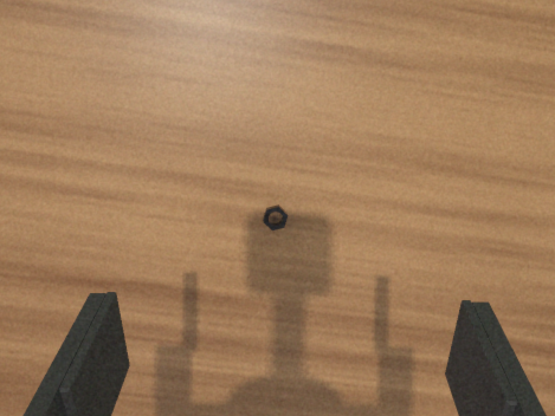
Question: What's the length of the vector from the nut @ 275,225 to pixel 540,303?
Answer: I'd say 131 millimeters.

Question: How far away from the viewer does pixel 418,89 sit?
Answer: 216 millimeters.

Question: From where this photo was taken, how far away is pixel 251,78?
Answer: It's roughly 211 millimeters from the lens.

Question: what is distance of pixel 540,303 to the camera
Answer: Close to 238 millimeters.

